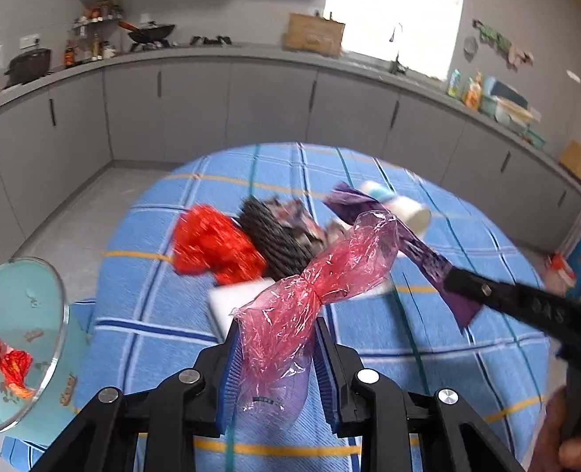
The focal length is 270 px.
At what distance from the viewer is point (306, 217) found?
0.30 m

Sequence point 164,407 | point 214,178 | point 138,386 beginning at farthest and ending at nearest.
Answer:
point 214,178 > point 138,386 > point 164,407

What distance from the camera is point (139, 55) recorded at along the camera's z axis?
1.08 m

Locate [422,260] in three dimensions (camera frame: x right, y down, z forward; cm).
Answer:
(10.9, 1.8, 20.5)

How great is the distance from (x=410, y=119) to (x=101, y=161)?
1844 mm

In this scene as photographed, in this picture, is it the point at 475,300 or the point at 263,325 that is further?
the point at 475,300

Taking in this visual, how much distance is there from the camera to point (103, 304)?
0.18 m

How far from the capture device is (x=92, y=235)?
3.535ft

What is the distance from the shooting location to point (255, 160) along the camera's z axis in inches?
16.73

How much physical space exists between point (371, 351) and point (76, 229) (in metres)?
1.46

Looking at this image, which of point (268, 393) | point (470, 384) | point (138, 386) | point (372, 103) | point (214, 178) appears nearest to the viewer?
point (268, 393)

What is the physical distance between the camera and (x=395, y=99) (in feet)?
3.95

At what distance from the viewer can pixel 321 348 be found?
95 millimetres

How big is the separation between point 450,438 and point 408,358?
0.583 feet

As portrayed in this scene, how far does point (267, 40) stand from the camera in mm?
1491

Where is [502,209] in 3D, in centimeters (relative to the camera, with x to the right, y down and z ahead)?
(149.6, -22.3, 148.4)

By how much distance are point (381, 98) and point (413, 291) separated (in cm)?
125.8

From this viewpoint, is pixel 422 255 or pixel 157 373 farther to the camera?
pixel 422 255

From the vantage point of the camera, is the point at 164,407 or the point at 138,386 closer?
the point at 164,407

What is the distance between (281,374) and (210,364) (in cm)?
3.8

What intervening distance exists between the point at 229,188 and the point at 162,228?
0.373 ft

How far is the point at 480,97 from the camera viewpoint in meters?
1.35

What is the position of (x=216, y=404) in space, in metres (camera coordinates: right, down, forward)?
(-0.021, 0.048, 0.065)
